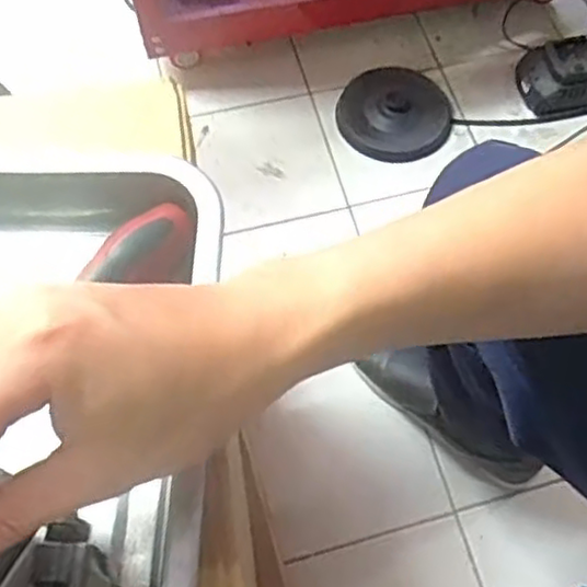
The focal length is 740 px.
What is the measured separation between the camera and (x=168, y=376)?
23.8cm

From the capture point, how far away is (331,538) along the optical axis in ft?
2.599

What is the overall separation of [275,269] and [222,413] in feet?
0.206

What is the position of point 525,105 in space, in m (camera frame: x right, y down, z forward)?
(0.326, -0.264, 1.020)

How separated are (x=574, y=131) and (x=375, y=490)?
558mm

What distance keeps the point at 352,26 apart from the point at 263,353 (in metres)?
0.869

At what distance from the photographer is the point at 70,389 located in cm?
22.4

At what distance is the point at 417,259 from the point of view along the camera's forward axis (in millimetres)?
291

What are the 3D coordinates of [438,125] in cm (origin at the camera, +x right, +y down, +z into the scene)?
(19.5, -22.6, 98.1)

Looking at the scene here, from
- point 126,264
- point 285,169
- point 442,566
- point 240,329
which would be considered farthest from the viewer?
point 285,169

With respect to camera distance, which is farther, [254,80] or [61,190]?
[254,80]

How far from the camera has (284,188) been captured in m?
0.977

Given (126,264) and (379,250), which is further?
(126,264)

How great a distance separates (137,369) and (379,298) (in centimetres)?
9.3

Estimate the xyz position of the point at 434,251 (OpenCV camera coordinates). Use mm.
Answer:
(56, -17, 295)

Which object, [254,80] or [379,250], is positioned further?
[254,80]

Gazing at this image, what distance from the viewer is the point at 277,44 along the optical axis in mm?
1028

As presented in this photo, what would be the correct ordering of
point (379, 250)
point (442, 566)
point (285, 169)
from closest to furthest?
1. point (379, 250)
2. point (442, 566)
3. point (285, 169)

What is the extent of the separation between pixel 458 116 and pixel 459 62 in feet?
0.359

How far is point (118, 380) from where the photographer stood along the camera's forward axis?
230mm

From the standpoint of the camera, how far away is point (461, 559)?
773 mm

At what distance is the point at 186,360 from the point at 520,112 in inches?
35.44

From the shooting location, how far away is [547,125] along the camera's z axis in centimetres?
100.3
